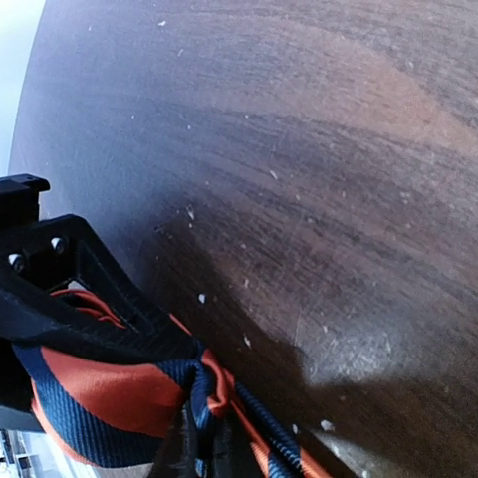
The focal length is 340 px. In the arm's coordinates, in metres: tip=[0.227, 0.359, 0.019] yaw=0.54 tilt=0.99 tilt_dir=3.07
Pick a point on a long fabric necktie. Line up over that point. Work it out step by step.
Long fabric necktie: at (109, 413)
Going straight down, the gripper lands at: (206, 417)
Offset right in the picture ≈ -0.006 m
Offset up in the picture ≈ 0.007 m
Picture right, in the arm's axes = (cos(yaw), sin(yaw)) = (cos(0.54), sin(0.54)) = (0.858, 0.514)
Picture up, in the arm's axes = (-sin(yaw), cos(yaw)) = (-0.514, 0.858)
Move = offset right · picture right + offset up · picture up = -0.006 · (0.858, 0.514) + 0.007 · (-0.514, 0.858) = (-0.009, 0.003) m
Target = tip + move = (0.227, 0.359) + (-0.009, 0.003) = (0.218, 0.362) m
Length of the move = √((-0.009)² + 0.003²) = 0.009 m
Lined up to begin with (within 0.02 m)? 0.009 < 0.02, so yes
